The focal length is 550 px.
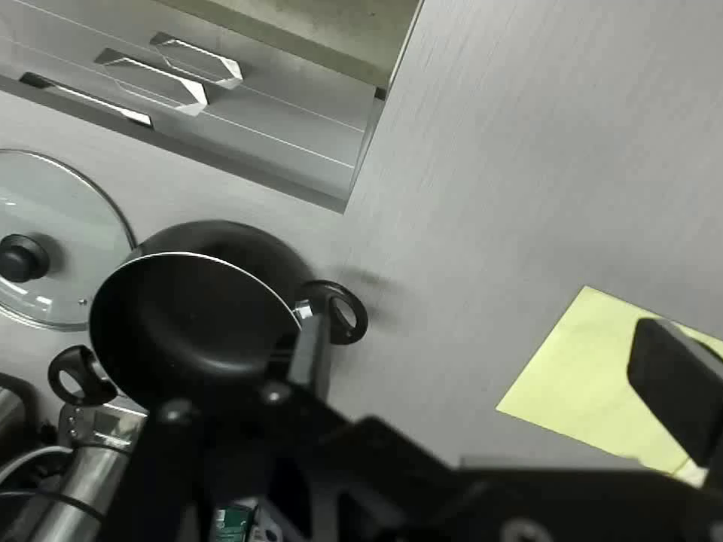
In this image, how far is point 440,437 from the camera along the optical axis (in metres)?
0.783

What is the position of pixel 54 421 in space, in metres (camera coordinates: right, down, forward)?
(-0.461, 0.228, 0.843)

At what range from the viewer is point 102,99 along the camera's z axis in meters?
0.624

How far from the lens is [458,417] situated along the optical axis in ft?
2.492

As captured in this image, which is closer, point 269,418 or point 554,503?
point 554,503

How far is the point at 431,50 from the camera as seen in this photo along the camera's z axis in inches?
20.68

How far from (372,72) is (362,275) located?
0.230 meters

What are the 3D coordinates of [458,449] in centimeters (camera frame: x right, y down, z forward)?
(14.0, 25.7, 79.1)

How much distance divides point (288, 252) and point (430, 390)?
276mm

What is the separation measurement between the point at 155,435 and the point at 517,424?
724 mm

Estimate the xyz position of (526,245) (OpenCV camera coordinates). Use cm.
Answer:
(18.7, -2.9, 61.8)

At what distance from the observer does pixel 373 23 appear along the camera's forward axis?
584 millimetres

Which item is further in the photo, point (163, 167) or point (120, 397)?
point (120, 397)

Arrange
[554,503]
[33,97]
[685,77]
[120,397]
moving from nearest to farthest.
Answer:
[554,503]
[685,77]
[33,97]
[120,397]

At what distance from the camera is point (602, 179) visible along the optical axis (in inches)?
22.53

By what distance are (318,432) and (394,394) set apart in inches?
26.16

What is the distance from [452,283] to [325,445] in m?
0.572

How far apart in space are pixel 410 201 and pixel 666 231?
280mm

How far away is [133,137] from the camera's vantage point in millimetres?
598

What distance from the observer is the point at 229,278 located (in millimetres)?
645

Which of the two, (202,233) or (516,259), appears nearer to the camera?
(202,233)

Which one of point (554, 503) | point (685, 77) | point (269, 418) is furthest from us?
point (685, 77)

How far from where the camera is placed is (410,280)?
65.6 cm
